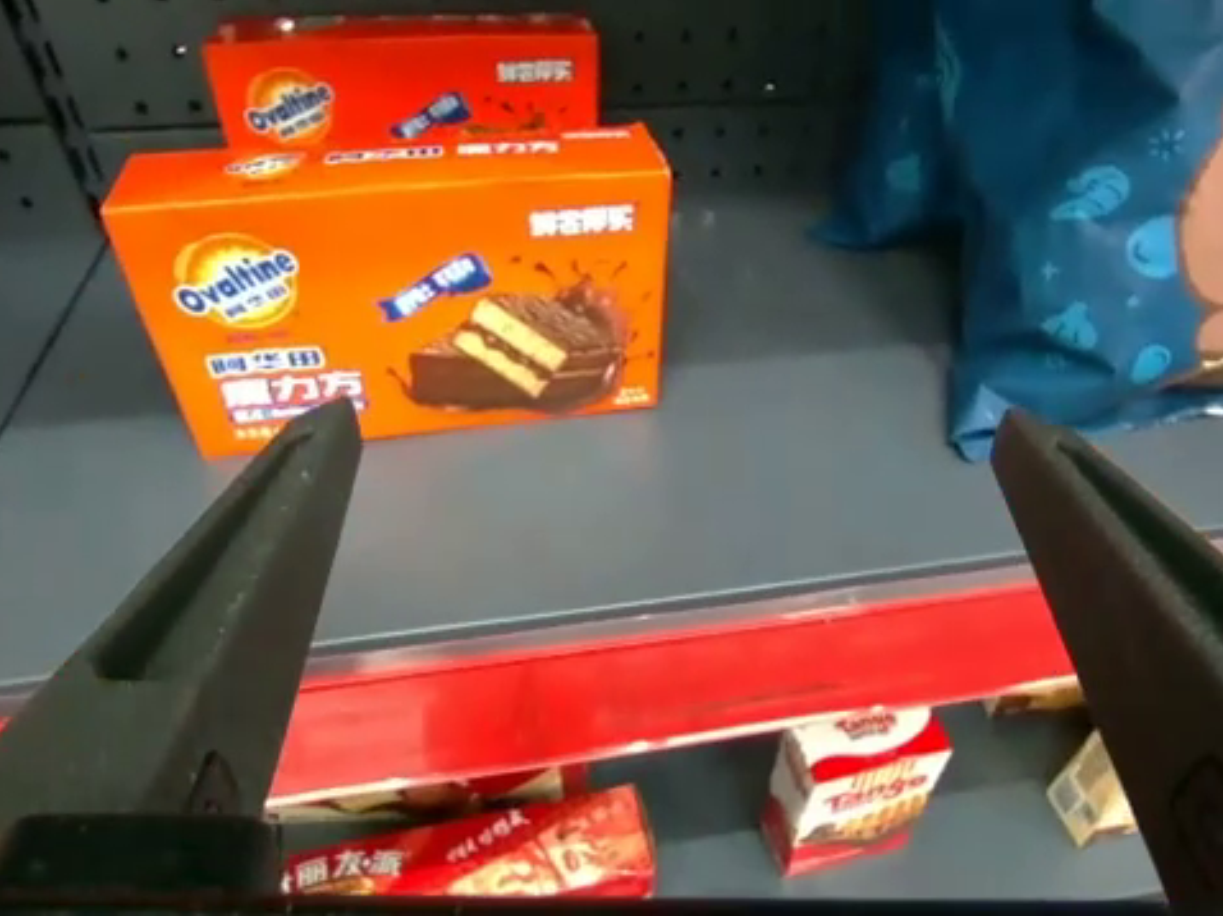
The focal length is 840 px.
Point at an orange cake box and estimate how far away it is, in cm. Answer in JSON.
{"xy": [333, 80], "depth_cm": 39.0}
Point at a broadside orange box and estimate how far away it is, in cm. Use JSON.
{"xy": [426, 280], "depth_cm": 29.2}
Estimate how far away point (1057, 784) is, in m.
0.665
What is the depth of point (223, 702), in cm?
8.0
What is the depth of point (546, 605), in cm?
27.5
